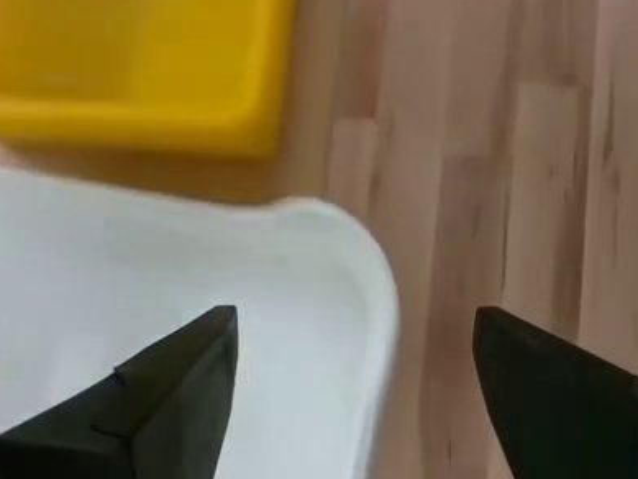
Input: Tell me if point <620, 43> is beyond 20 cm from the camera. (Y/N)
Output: Y
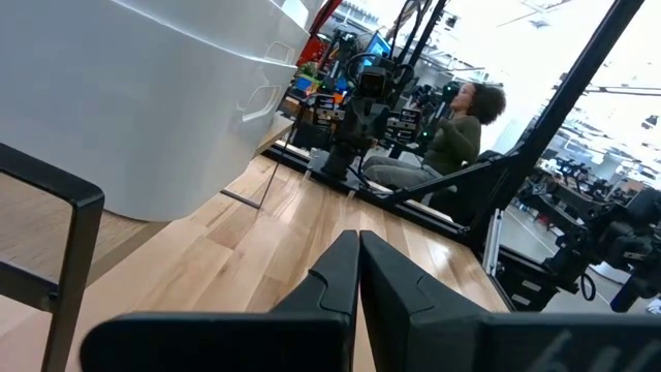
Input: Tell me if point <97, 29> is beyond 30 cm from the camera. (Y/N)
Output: N
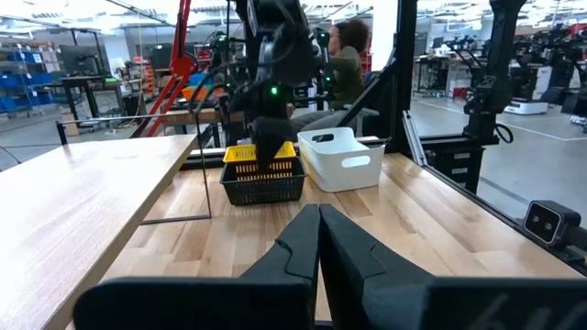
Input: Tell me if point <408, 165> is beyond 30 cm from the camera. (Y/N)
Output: Y
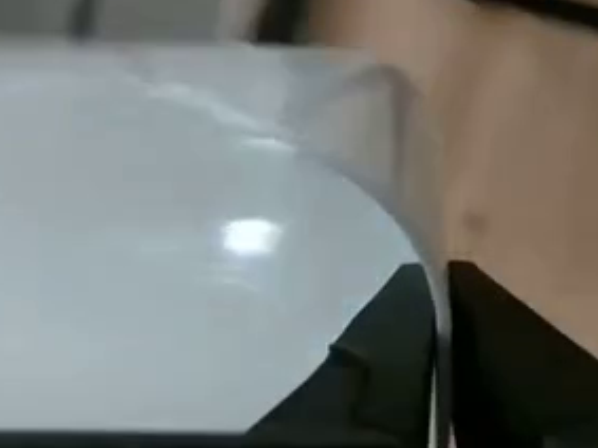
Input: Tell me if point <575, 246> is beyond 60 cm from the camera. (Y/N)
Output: N
